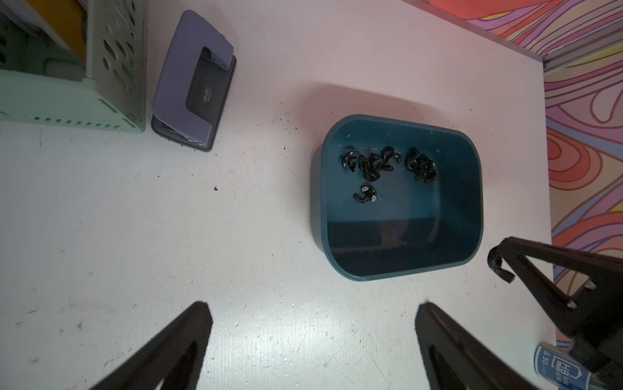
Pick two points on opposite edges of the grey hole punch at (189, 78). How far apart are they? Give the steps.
Physical size ≈ 6.8 cm
Edges: (161, 70), (228, 89)
Size in the image = √((228 − 161)² + (89 − 70)²) = 70 px
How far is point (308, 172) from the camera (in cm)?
27.8
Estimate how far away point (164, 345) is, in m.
0.070
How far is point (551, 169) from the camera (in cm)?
54.2
